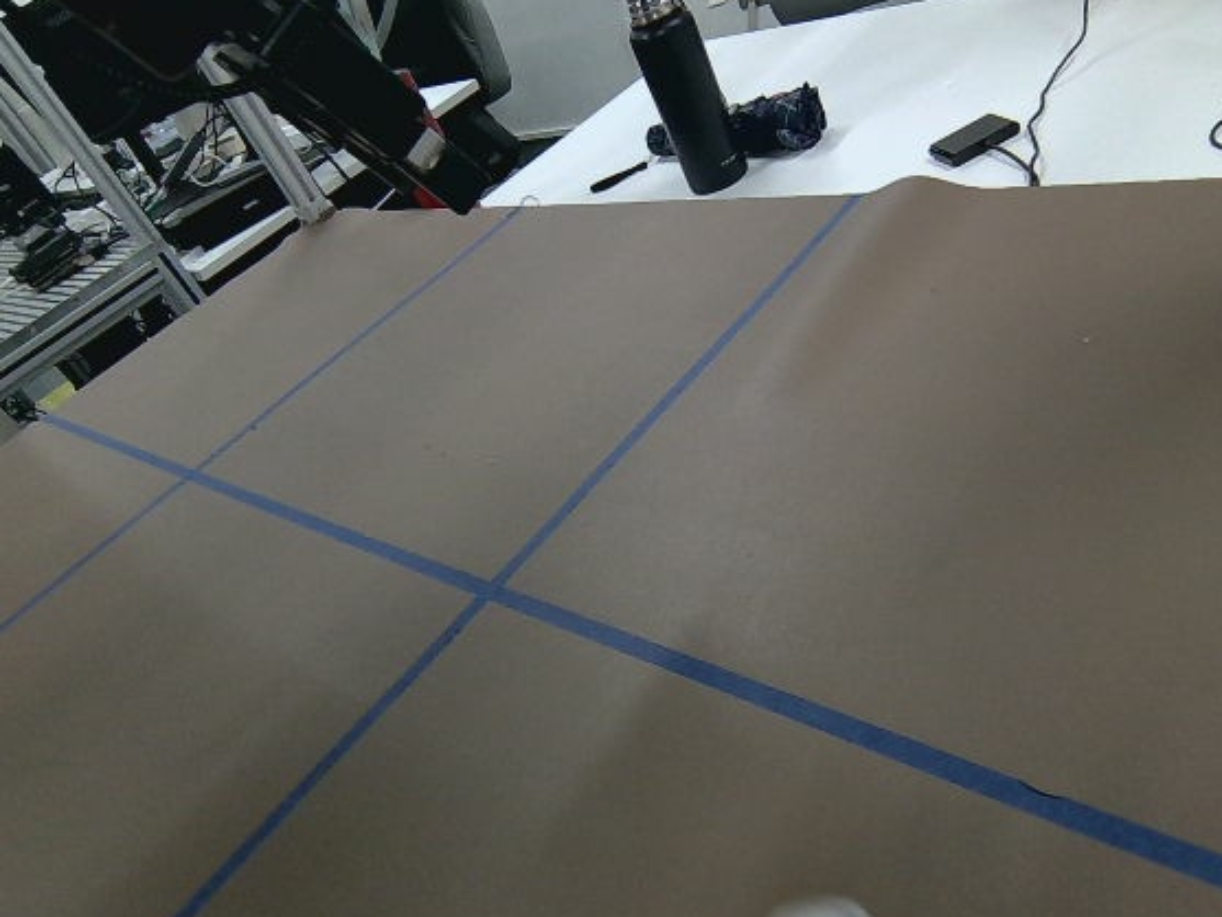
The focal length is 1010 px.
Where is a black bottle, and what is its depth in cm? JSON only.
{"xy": [665, 38], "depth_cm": 102.8}
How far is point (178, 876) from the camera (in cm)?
46.6
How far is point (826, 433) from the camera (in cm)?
53.9
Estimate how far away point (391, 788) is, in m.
0.46
